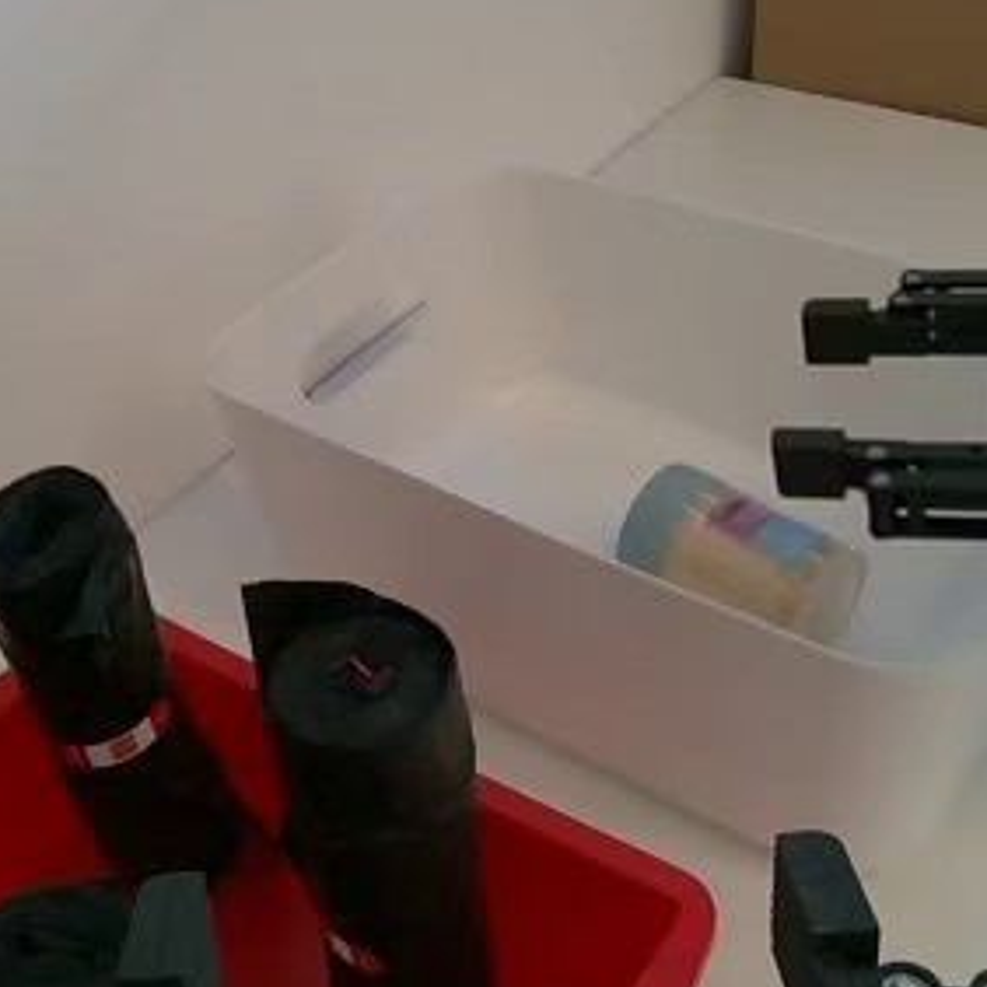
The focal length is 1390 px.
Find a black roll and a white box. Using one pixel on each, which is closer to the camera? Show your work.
Black roll: pixel (365, 701), depth: about 31.3 cm
White box: pixel (449, 411), depth: about 64.5 cm
Compare the depths: 31.3 < 64.5
Closer to the camera: black roll
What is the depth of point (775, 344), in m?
0.568
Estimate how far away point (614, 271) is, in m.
0.601
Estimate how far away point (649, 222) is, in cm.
57.6
